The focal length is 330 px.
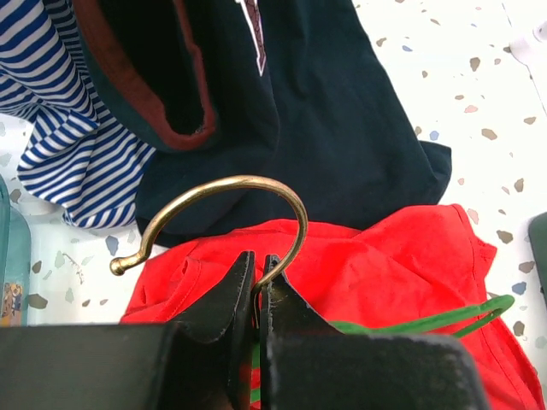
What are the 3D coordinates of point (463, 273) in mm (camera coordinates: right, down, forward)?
(187, 67, 334)

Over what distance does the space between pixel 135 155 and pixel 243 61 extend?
0.681ft

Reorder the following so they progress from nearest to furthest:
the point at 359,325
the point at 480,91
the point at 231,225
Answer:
the point at 359,325 < the point at 231,225 < the point at 480,91

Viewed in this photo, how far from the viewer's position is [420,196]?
0.34 m

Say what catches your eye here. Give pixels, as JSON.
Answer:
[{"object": "hanger", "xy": [444, 317]}]

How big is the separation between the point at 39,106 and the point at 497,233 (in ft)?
1.64

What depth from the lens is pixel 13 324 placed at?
0.929 ft

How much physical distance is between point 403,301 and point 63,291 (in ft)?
1.07

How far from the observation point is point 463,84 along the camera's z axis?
0.43 metres

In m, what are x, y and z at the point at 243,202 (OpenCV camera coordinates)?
(-0.033, -0.005, 0.309)

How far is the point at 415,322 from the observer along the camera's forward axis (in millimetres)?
291

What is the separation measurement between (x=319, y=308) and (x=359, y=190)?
5.33 inches

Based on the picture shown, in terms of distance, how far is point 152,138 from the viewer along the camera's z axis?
223 millimetres

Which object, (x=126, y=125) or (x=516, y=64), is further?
(x=516, y=64)

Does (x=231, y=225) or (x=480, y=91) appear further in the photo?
(x=480, y=91)

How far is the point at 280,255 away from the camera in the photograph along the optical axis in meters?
0.28

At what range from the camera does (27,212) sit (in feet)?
1.04

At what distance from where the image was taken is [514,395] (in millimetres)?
294
